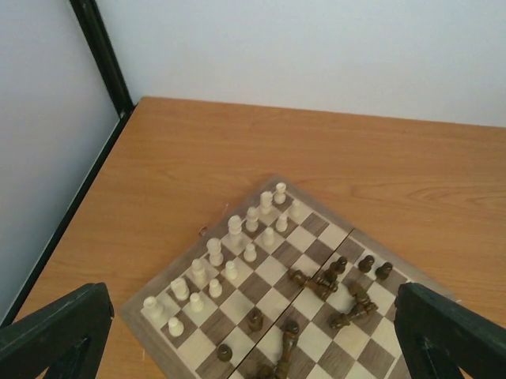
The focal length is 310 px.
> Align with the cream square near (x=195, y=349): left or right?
Left.
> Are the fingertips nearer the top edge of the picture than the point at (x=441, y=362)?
Yes.
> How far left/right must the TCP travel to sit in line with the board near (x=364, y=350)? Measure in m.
Right 0.122 meters.
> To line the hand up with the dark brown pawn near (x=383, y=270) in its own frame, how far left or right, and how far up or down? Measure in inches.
Right 6.2 inches / down 6.7 inches.
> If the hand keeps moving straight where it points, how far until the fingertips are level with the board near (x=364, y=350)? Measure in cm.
15.5 centimeters.
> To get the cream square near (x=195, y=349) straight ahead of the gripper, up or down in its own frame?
Down.
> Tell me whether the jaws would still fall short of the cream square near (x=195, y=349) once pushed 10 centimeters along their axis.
Yes.
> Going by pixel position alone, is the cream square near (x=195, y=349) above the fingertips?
No.
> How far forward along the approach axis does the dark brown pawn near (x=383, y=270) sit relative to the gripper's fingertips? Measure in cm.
22.4 centimeters.
